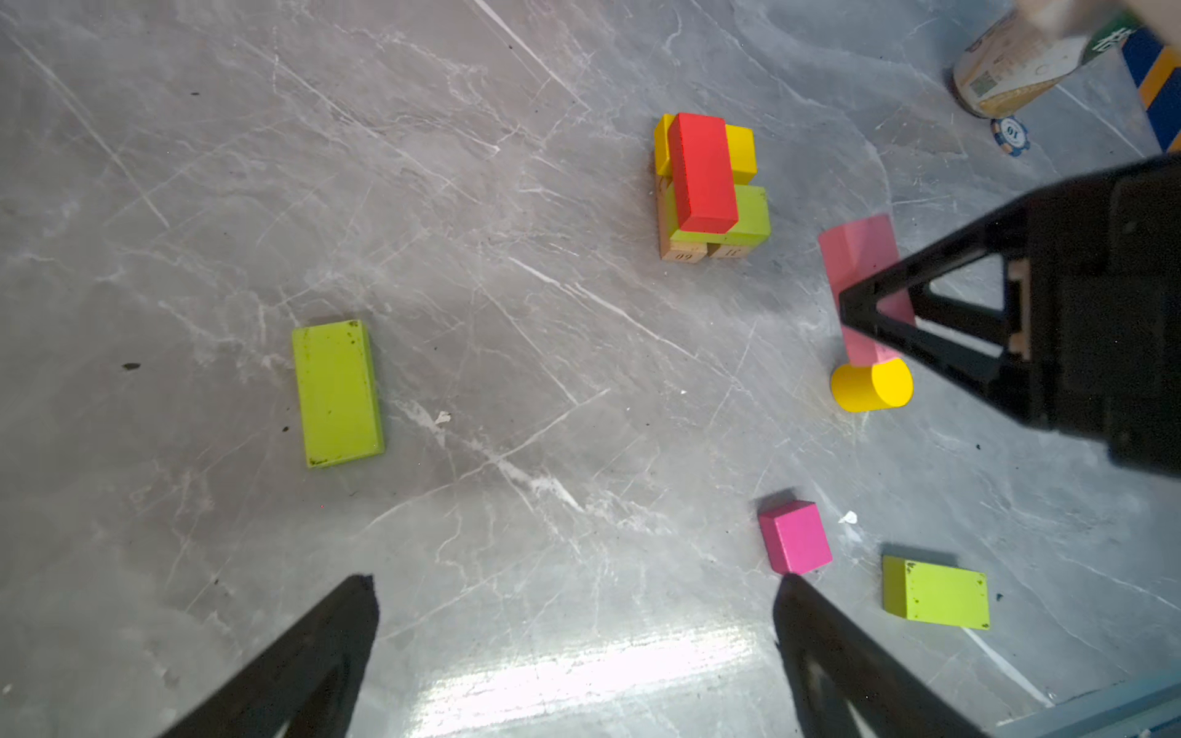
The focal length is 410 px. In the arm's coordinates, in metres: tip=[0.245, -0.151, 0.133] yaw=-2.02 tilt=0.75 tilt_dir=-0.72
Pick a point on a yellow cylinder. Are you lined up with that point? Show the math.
Yellow cylinder: at (867, 388)
Where the gripper would land if it went straight down: (514, 532)
Gap right in the picture ≈ 0.203 m
Gap up in the picture ≈ 0.071 m
Picture right, in the arm's axes = (cos(yaw), sin(yaw)) = (cos(-2.02), sin(-2.02)) = (-0.434, -0.901)
Picture up, in the arm's axes = (-sin(yaw), cos(yaw)) = (0.901, -0.434)
Move = gap right × picture right + gap up × picture up = 0.203 × (-0.434, -0.901) + 0.071 × (0.901, -0.434) = (-0.024, -0.214) m
Target = tip + move = (0.245, -0.151) + (-0.024, -0.214) = (0.221, -0.365) m
Length of the move = √((-0.024)² + (-0.214)²) = 0.215 m
Lined up (within 0.02 m)? 0.215 ≥ 0.02, so no
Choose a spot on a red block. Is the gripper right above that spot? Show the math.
Red block: at (699, 147)
Where the gripper would land if it went straight down: (514, 532)
Gap right in the picture ≈ 0.091 m
Gap up in the picture ≈ 0.189 m
Picture right, in the arm's axes = (cos(yaw), sin(yaw)) = (cos(-2.02), sin(-2.02)) = (-0.434, -0.901)
Picture up, in the arm's axes = (-sin(yaw), cos(yaw)) = (0.901, -0.434)
Move = gap right × picture right + gap up × picture up = 0.091 × (-0.434, -0.901) + 0.189 × (0.901, -0.434) = (0.131, -0.164) m
Target = tip + move = (0.245, -0.151) + (0.131, -0.164) = (0.376, -0.315) m
Length of the move = √(0.131² + (-0.164)²) = 0.210 m
Lined up (within 0.02 m)? 0.210 ≥ 0.02, so no
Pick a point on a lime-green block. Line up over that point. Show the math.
Lime-green block: at (334, 360)
Where the gripper would land if it went straight down: (514, 532)
Gap right in the picture ≈ -0.087 m
Gap up in the picture ≈ 0.076 m
Picture right, in the arm's axes = (cos(yaw), sin(yaw)) = (cos(-2.02), sin(-2.02)) = (-0.434, -0.901)
Picture up, in the arm's axes = (-sin(yaw), cos(yaw)) = (0.901, -0.434)
Move = gap right × picture right + gap up × picture up = -0.087 × (-0.434, -0.901) + 0.076 × (0.901, -0.434) = (0.106, 0.045) m
Target = tip + move = (0.245, -0.151) + (0.106, 0.045) = (0.351, -0.106) m
Length of the move = √(0.106² + 0.045²) = 0.115 m
Lined up before moving (within 0.02 m)? 0.115 ≥ 0.02, so no
